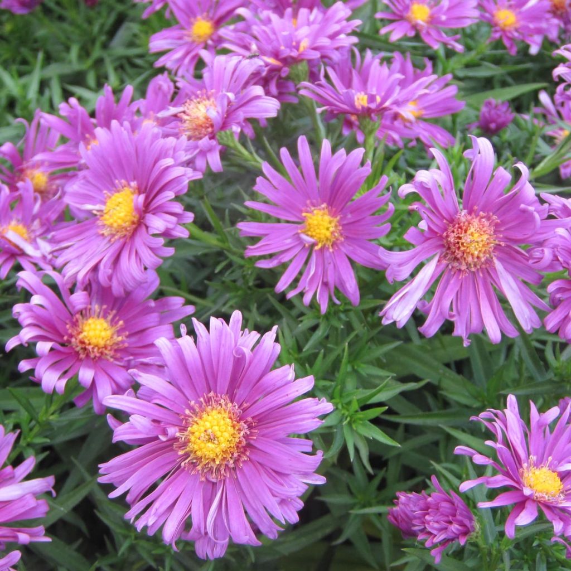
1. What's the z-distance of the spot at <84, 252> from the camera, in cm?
I'd estimate 17.5 cm.
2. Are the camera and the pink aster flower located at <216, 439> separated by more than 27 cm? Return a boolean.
False
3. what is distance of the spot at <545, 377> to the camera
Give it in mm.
Somewhere near 169 mm.
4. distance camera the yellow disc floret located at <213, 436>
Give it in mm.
I'd say 152 mm.
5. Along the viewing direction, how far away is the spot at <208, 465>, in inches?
Around 6.0 in.
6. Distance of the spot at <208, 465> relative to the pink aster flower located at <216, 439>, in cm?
Roughly 0.4 cm.
